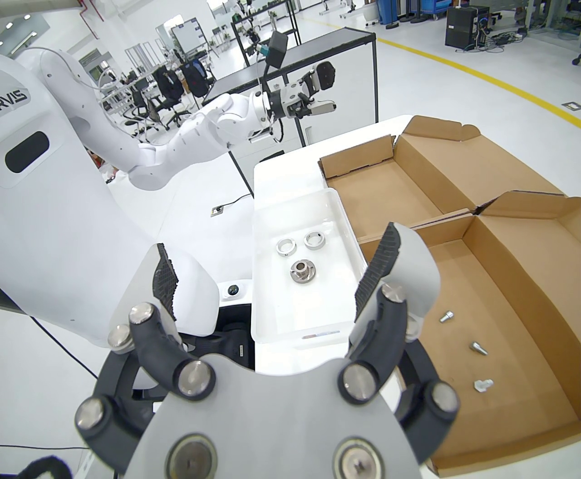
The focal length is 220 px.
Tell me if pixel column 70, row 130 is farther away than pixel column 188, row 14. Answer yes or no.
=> No
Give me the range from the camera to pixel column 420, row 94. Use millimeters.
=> About 2217 mm
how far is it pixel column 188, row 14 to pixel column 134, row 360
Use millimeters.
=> About 6756 mm
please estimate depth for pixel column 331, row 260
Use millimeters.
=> About 472 mm
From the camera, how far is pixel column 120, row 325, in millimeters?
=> About 75 mm
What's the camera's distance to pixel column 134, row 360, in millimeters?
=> About 74 mm
